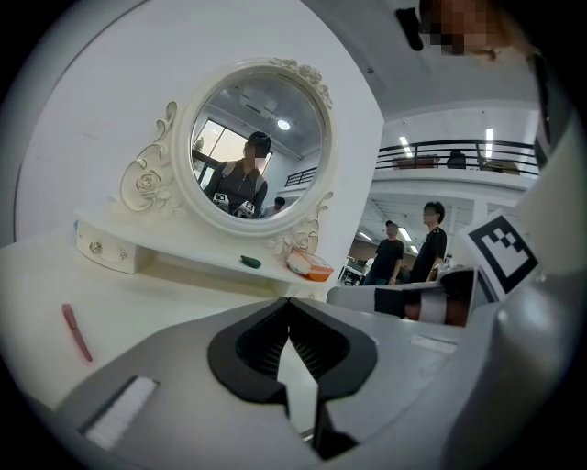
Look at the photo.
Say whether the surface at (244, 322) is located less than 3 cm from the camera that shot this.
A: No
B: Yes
A
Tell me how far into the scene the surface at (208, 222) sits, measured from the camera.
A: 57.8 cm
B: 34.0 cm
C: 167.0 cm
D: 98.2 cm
B
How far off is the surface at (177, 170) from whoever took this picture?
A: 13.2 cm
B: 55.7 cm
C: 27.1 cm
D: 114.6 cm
C
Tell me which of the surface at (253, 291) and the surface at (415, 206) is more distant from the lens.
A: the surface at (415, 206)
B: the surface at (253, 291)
A
